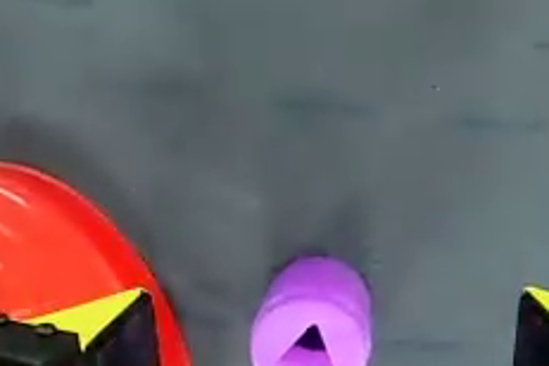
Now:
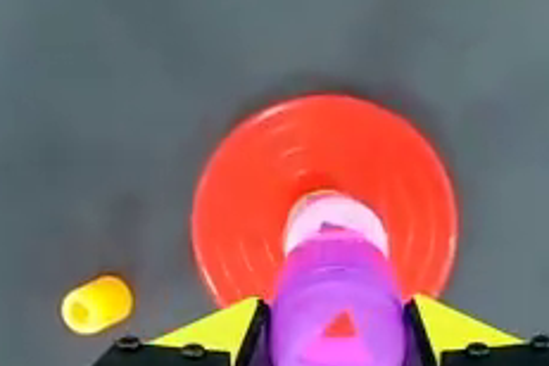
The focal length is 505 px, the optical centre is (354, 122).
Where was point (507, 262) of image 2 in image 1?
hidden
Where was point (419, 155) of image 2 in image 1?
[29, 223]
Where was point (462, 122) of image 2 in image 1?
[106, 127]
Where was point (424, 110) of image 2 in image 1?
[48, 135]
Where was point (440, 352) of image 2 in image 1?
on the gripper
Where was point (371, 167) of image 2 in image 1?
out of view
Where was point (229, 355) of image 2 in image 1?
on the gripper
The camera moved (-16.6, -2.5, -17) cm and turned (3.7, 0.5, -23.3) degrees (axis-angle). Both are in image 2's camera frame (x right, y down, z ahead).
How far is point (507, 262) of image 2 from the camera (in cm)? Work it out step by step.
Same point in image 1: hidden, so can't triangulate
Depth: about 33.2 cm
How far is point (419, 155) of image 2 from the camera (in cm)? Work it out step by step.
Same point in image 1: (29, 223)
Lens distortion: too large to triangulate
Depth: about 31.9 cm
